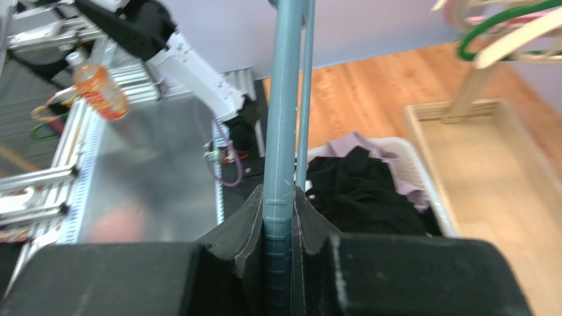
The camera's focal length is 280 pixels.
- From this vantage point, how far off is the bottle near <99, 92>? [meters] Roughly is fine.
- Its depth is about 0.77 m.
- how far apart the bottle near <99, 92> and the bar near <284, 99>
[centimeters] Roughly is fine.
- ~83 cm
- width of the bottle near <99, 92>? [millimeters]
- 91 mm wide.
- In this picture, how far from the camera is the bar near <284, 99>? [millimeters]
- It's roughly 119 mm from the lens.
